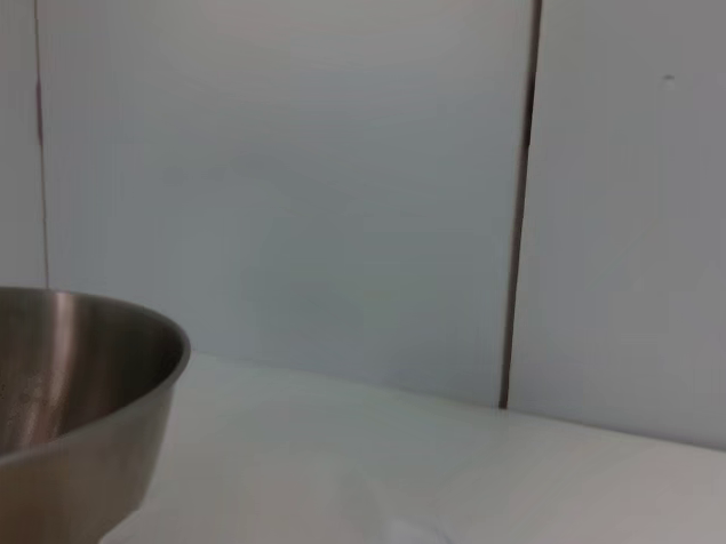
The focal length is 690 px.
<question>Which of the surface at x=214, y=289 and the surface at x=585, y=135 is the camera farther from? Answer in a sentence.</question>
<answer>Of the surface at x=214, y=289 and the surface at x=585, y=135, the one sitting further away is the surface at x=214, y=289.</answer>
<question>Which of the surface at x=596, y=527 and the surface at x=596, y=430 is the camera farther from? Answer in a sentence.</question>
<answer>Of the surface at x=596, y=527 and the surface at x=596, y=430, the one sitting further away is the surface at x=596, y=430.</answer>
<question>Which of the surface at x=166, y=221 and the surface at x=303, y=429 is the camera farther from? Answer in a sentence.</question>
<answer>Of the surface at x=166, y=221 and the surface at x=303, y=429, the one sitting further away is the surface at x=166, y=221.</answer>
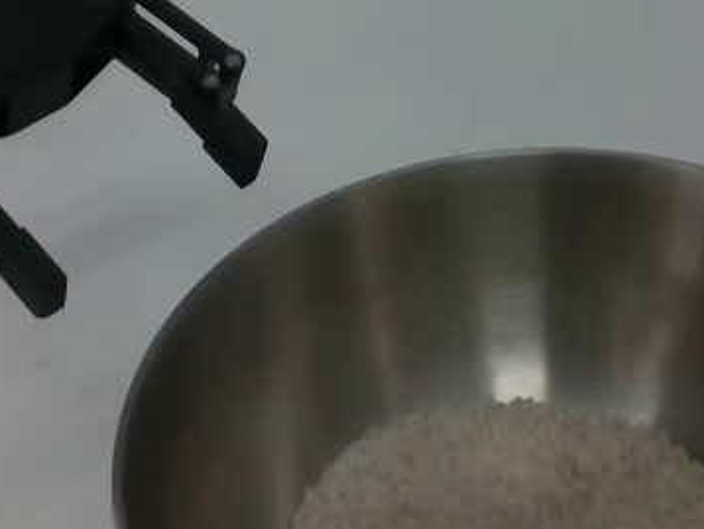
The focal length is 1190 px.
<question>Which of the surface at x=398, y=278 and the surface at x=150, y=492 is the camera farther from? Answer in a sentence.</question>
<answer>Of the surface at x=398, y=278 and the surface at x=150, y=492, the one sitting further away is the surface at x=398, y=278.</answer>
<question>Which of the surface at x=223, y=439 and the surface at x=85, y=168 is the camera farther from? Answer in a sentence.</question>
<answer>Of the surface at x=223, y=439 and the surface at x=85, y=168, the one sitting further away is the surface at x=85, y=168.</answer>
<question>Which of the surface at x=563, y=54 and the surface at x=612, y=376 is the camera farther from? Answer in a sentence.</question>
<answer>Of the surface at x=563, y=54 and the surface at x=612, y=376, the one sitting further away is the surface at x=563, y=54.</answer>
